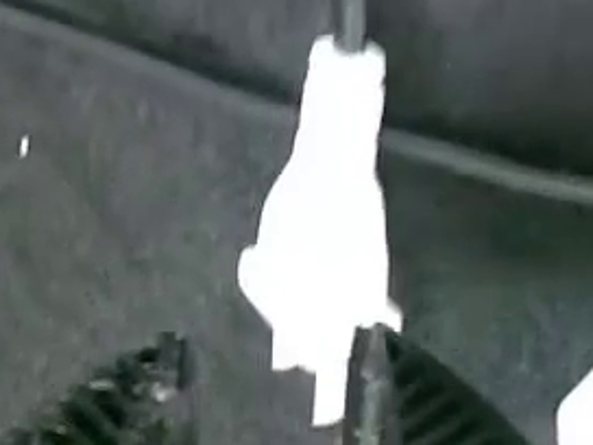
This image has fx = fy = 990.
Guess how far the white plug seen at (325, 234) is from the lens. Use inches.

About 5.0in from the camera.

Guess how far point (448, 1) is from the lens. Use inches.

About 4.6in from the camera.

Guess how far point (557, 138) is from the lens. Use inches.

About 5.1in from the camera.

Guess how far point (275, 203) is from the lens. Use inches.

About 5.3in from the camera.

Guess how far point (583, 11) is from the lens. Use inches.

About 4.6in from the camera.

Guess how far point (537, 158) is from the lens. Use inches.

About 5.2in from the camera.

